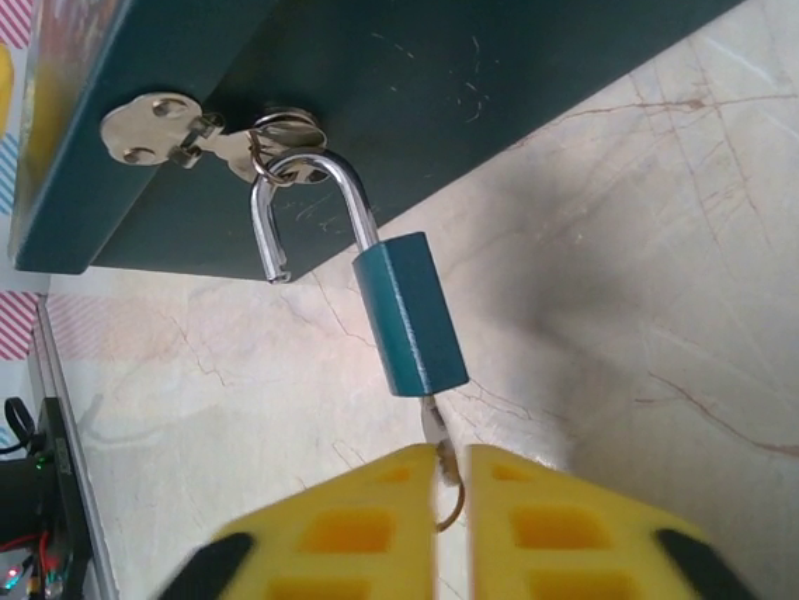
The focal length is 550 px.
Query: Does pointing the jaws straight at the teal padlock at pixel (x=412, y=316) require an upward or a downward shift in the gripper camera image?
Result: up
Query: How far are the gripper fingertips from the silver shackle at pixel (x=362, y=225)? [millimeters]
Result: 45
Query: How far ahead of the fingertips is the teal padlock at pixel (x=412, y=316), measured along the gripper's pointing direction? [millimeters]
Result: 9
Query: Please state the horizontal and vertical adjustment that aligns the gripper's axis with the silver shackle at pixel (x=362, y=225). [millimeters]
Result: 15 left; 36 up
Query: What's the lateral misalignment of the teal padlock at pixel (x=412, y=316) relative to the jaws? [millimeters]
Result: 7 left
